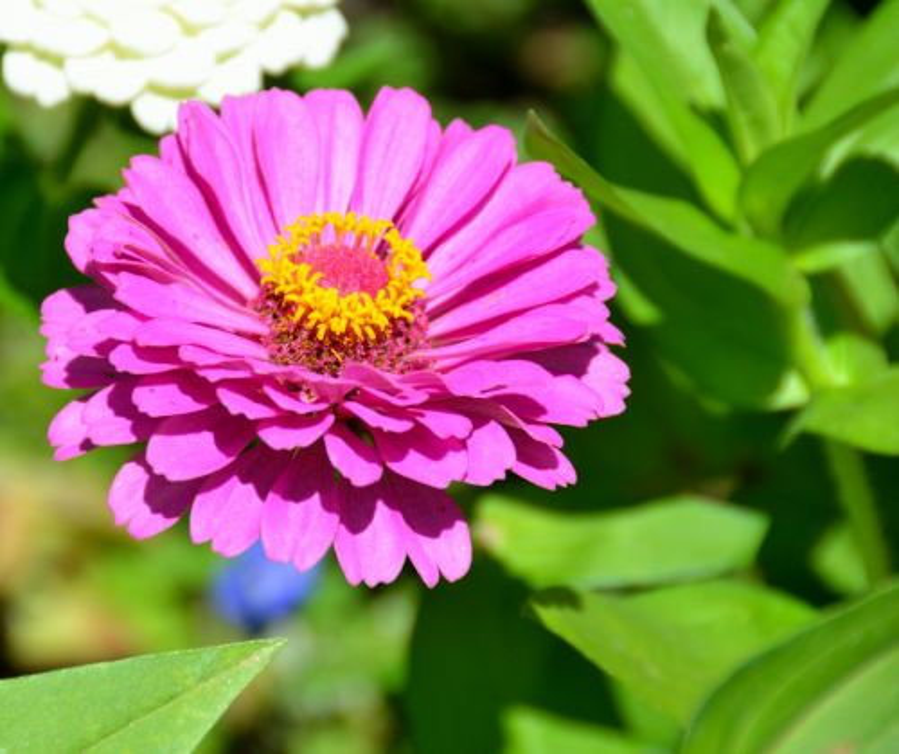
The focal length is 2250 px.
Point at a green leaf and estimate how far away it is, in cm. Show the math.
Location: (698, 288)
Opposite edges: (533, 116), (802, 400)
Size in pixels = √((802 − 533)² + (400 − 116)²) = 391 px
Physical size ≈ 6.3 cm
Distance = focal length × physical size ÷ size in pixels = 2250 × 6.3 ÷ 391 = 36.3 cm
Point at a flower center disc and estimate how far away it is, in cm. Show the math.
Location: (342, 292)
Opposite edges: (263, 292), (423, 294)
Size in pixels = √((423 − 263)² + (294 − 292)²) = 160 px
Physical size ≈ 2.2 cm
Distance = focal length × physical size ÷ size in pixels = 2250 × 2.2 ÷ 160 = 30.9 cm
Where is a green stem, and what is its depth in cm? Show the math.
Location: (844, 459)
Opposite edges: (801, 315), (880, 582)
Size in pixels = √((880 − 801)² + (582 − 315)²) = 278 px
Physical size ≈ 4.4 cm
Distance = focal length × physical size ÷ size in pixels = 2250 × 4.4 ÷ 278 = 35.6 cm
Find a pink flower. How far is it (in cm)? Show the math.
Location: (329, 332)
Opposite edges: (49, 348), (605, 310)
Size in pixels = √((605 − 49)² + (348 − 310)²) = 557 px
Physical size ≈ 7.4 cm
Distance = focal length × physical size ÷ size in pixels = 2250 × 7.4 ÷ 557 = 29.9 cm
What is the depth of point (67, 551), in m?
0.458
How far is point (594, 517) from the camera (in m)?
0.387
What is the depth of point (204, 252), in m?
0.310
